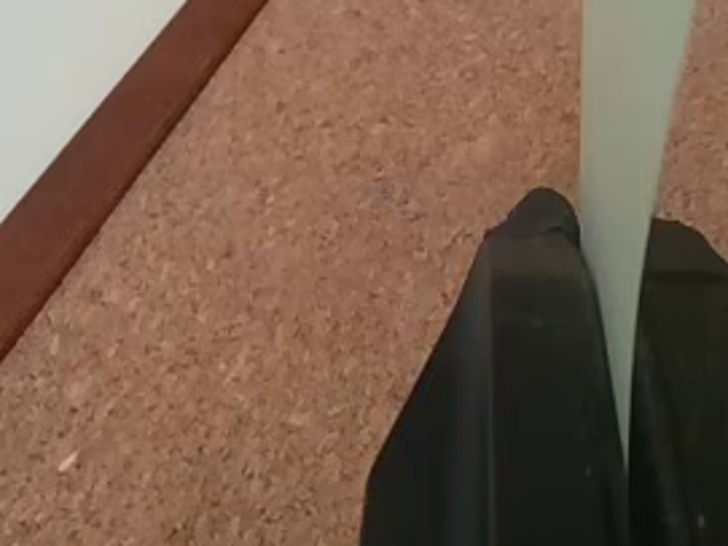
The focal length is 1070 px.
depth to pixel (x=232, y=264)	18.2 cm
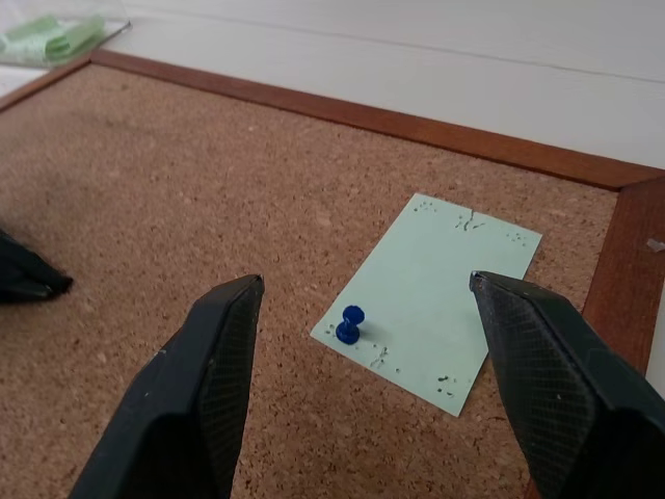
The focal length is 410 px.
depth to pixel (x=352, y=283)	14.5 cm
